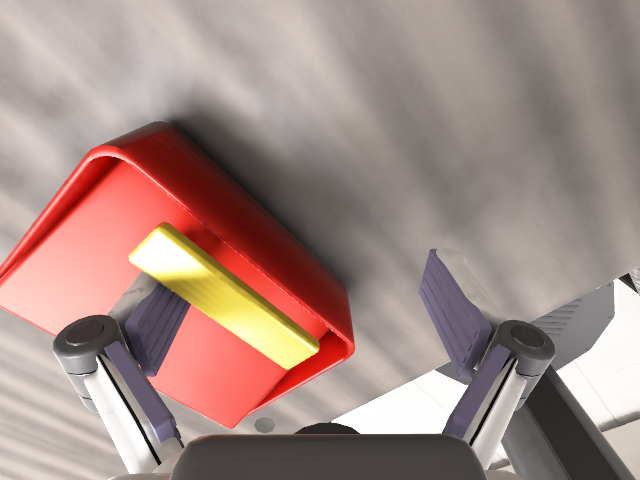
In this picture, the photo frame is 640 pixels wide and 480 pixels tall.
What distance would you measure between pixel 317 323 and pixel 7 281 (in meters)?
0.13

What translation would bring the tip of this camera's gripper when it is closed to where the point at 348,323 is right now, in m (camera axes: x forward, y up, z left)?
(0.014, -0.028, -0.017)

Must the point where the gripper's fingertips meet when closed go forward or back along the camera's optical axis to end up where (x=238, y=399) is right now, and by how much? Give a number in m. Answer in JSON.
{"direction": "forward", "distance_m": 0.027}

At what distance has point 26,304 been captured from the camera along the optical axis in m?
0.12

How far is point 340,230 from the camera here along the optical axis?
6.48 inches

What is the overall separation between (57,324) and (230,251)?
0.07m

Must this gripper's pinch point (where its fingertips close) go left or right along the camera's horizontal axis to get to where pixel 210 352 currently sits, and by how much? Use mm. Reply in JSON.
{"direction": "left", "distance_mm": 48}

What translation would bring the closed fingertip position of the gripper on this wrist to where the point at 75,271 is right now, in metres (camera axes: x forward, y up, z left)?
(-0.011, 0.000, 0.093)

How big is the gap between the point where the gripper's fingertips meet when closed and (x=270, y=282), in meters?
0.03

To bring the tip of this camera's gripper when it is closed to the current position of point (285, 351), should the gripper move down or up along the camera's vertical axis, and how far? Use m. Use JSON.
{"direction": "down", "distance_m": 0.030}

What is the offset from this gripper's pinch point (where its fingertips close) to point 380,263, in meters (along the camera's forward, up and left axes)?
(0.040, -0.001, -0.037)

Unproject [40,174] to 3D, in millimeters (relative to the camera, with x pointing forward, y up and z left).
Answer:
(148, 31, 130)

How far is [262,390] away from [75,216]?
116 mm

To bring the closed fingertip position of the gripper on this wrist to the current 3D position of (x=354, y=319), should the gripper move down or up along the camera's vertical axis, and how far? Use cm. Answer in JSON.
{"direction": "down", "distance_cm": 3.7}

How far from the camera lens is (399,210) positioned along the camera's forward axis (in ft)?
0.52

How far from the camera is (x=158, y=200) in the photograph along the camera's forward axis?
127 millimetres

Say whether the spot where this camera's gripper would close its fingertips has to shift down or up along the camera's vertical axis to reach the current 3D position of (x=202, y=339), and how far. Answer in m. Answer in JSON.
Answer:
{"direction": "down", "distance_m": 0.034}

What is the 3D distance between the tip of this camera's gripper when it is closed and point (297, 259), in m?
0.01

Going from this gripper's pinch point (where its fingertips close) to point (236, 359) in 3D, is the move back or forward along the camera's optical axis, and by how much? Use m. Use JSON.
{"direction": "forward", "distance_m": 0.020}

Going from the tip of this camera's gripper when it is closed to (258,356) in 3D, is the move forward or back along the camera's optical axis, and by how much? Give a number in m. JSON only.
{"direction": "forward", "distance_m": 0.023}
